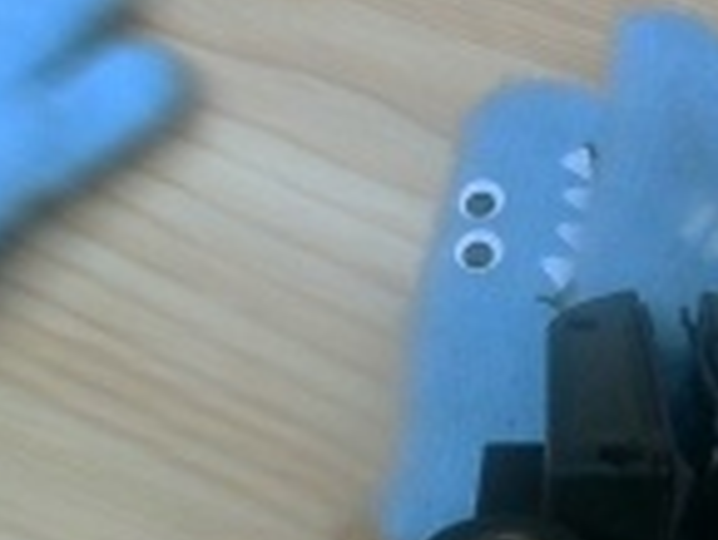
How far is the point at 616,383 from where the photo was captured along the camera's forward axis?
0.291 feet

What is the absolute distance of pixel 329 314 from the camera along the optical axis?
0.17m

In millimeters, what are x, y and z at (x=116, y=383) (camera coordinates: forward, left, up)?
(173, 36, -18)

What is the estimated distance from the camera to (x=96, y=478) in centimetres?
16.6

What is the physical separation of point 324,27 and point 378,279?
0.169 feet

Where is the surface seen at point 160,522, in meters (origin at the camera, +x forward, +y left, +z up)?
(0.161, 0.028, -0.037)

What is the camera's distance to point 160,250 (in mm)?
182

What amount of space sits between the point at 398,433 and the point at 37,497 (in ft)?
0.18

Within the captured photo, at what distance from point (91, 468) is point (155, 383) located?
0.050ft

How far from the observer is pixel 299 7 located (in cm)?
20.0

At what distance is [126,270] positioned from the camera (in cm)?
18.2

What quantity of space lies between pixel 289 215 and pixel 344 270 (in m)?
0.01

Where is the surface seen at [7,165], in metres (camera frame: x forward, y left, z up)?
(0.187, 0.055, 0.016)

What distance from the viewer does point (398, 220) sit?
17.6 centimetres

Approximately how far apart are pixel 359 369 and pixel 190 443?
0.03m

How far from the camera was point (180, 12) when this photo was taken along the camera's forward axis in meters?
0.20

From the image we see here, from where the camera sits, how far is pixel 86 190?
0.624 ft

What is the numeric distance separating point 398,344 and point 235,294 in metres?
0.03
